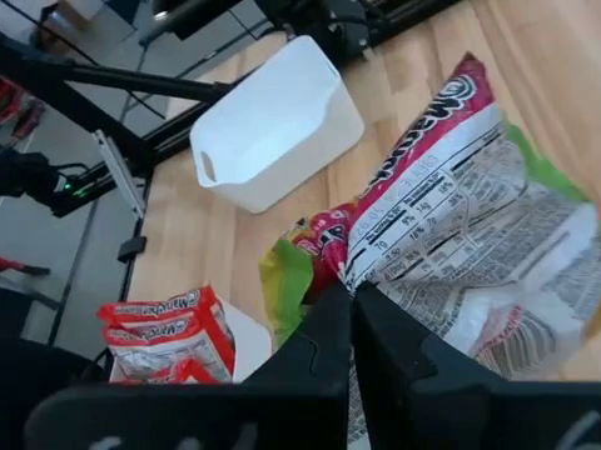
- Compute the depth of point (185,349) in camera coordinates. Tell me briefly.
- Looks like 33.4 centimeters.
- How far is point (482,413) from where the picture was taken? Tell me briefly.
- Around 3.7 centimeters.
- Work out how far point (105,38) is from the camera's viewpoint. Tell me briefly.
- 444.5 centimeters.
- From this vantage point, how far off is point (118,164)? Tell me briefly.
- 65.7 centimeters, roughly.
